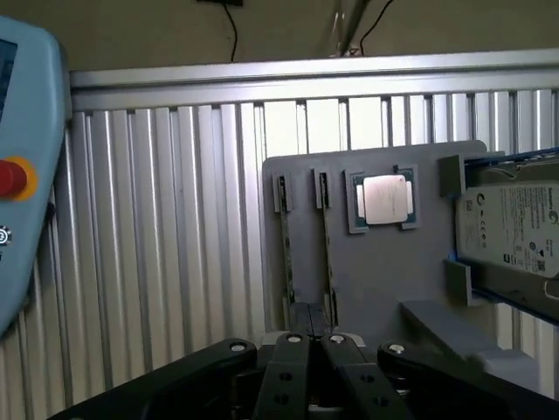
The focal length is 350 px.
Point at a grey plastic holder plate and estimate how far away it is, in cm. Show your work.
Pixel: (387, 266)
Edge pixels: (266, 246), (452, 242)
Size in pixels = √((452 − 266)² + (246 − 242)²) = 186 px
Physical size ≈ 17.3 cm
Distance from the camera = focal length × physical size / size in pixels = 350 × 17.3 / 186 = 32.6 cm
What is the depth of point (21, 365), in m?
0.33
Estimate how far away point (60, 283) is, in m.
0.33
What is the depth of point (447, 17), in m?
1.14
